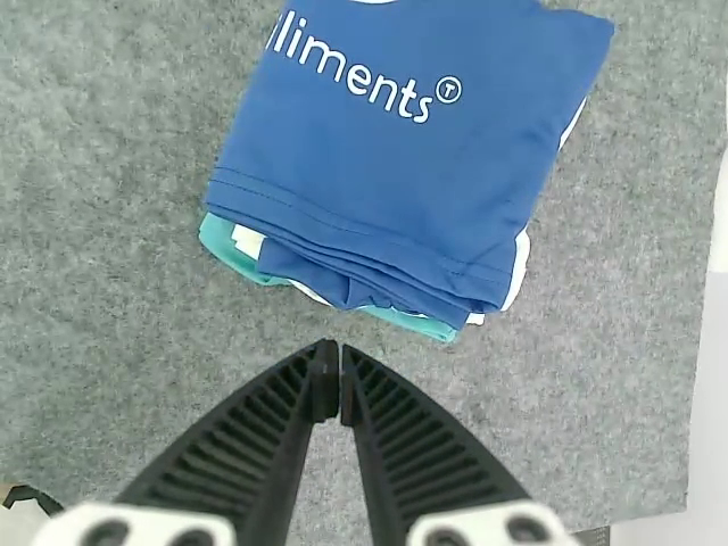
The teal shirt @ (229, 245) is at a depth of 252 millimetres.
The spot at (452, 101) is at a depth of 249 millimetres.
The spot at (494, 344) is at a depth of 342 millimetres.
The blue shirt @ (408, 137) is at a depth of 246 millimetres.
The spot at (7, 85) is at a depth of 234 millimetres.
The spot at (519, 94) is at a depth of 250 millimetres.
